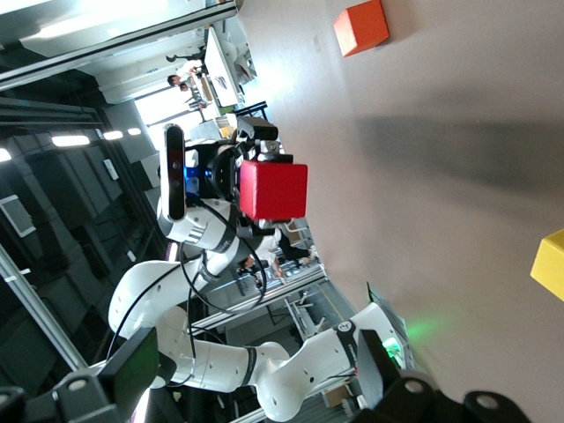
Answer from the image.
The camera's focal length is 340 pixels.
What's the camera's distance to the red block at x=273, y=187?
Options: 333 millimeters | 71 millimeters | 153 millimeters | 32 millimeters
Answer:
333 millimeters
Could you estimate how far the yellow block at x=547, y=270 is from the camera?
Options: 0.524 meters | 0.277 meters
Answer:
0.277 meters
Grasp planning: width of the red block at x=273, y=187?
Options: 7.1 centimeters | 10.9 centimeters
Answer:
7.1 centimeters
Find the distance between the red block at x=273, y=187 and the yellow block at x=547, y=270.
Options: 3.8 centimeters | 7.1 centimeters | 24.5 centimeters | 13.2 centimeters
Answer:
24.5 centimeters
